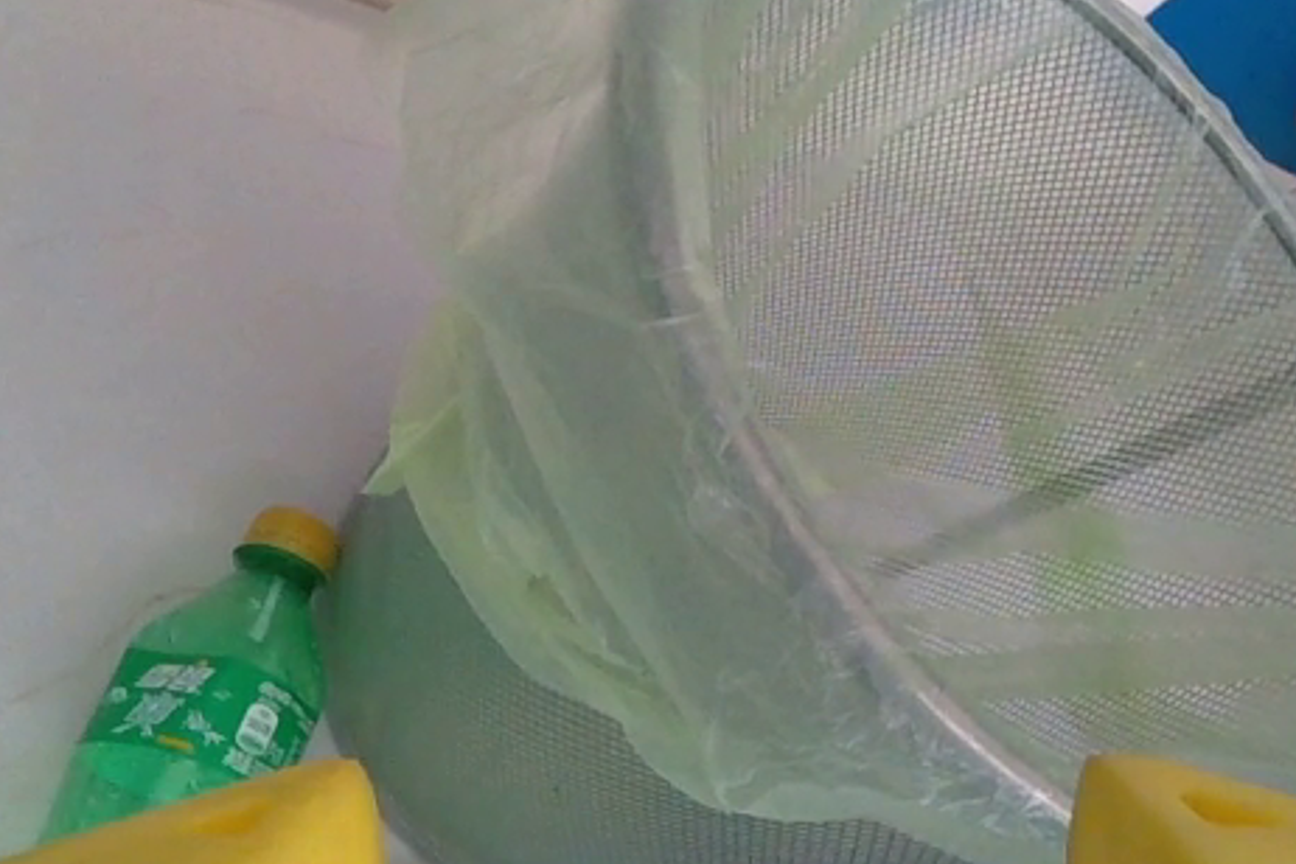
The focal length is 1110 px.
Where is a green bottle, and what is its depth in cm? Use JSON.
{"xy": [214, 699], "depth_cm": 32.0}
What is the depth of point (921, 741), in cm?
16.8
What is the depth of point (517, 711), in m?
0.293
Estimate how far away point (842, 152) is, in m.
0.374
